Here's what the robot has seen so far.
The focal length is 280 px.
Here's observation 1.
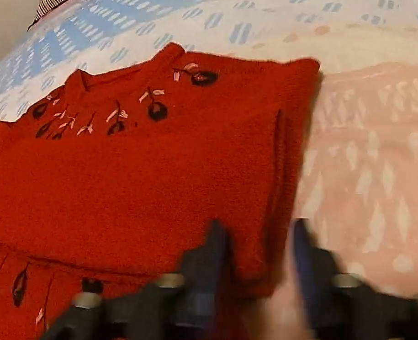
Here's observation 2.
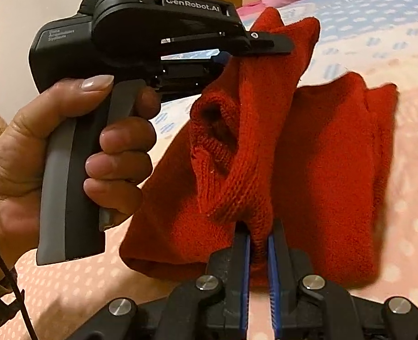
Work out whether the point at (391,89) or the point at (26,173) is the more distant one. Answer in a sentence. Of the two, the point at (391,89) and the point at (26,173), the farther is the point at (391,89).
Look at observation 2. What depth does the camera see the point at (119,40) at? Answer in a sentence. The range from the camera to the point at (119,40) is 120 millimetres.
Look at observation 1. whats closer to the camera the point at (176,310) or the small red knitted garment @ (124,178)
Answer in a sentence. Depth-wise, of the point at (176,310) and the small red knitted garment @ (124,178), the nearer is the point at (176,310).
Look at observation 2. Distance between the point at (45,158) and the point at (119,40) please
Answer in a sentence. From the point at (45,158) to the point at (119,40) it is 71 millimetres.
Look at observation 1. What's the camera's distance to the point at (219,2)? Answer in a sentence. As far as I can tell, the point at (219,2) is 355 millimetres from the camera.
